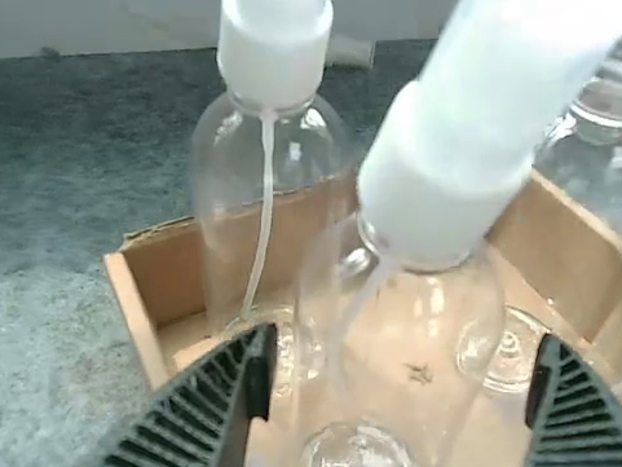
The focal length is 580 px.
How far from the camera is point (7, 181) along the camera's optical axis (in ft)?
0.851

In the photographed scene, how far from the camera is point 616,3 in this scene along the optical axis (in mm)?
59

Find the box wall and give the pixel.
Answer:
[148, 291]

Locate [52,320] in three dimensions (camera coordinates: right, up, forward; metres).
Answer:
(-0.091, -0.030, 0.208)

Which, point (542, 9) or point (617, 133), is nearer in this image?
point (542, 9)

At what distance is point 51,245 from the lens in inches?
9.22

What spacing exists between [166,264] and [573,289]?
0.136 m

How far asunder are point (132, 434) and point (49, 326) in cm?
13.3

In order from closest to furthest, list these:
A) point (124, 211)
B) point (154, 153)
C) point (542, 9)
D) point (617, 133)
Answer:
point (542, 9)
point (617, 133)
point (124, 211)
point (154, 153)

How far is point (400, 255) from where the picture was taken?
0.303ft

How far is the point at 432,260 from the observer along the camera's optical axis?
0.297ft

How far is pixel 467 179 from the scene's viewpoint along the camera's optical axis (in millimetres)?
76

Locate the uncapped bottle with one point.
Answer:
[612,124]

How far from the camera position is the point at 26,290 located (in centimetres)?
21.7

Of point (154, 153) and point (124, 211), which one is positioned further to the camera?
point (154, 153)

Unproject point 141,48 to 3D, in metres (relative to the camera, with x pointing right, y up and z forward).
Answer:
(-0.101, 0.111, 0.353)

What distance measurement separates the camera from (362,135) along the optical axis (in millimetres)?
301

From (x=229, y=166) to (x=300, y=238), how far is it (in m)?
0.027

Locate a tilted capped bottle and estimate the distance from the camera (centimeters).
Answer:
[418,291], 9.7 centimeters

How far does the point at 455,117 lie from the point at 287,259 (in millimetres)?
90
